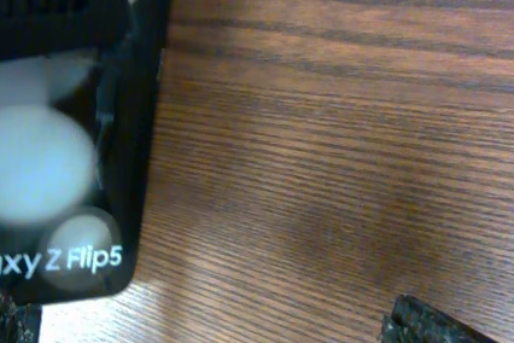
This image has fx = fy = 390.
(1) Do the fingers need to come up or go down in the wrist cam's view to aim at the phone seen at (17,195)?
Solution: up
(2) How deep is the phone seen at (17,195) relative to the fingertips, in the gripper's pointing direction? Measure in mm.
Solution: roughly 29 millimetres
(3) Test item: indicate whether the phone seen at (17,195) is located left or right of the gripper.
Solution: left
